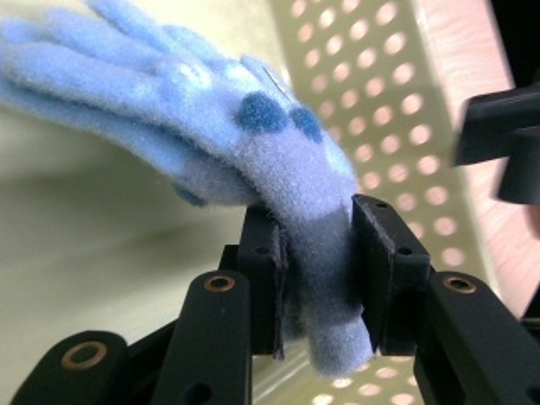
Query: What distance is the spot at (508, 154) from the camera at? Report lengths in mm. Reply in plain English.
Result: Around 107 millimetres.
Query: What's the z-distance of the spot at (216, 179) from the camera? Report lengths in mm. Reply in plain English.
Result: Roughly 84 millimetres.
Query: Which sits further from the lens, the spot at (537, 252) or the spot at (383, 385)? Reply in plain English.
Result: I think the spot at (537, 252).
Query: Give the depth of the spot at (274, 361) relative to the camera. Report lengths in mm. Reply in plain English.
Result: Maybe 177 millimetres.
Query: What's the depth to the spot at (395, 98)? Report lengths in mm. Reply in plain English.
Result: I'd estimate 176 millimetres.
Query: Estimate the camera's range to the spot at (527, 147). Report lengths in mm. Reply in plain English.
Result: The camera is 103 millimetres from the spot at (527, 147).
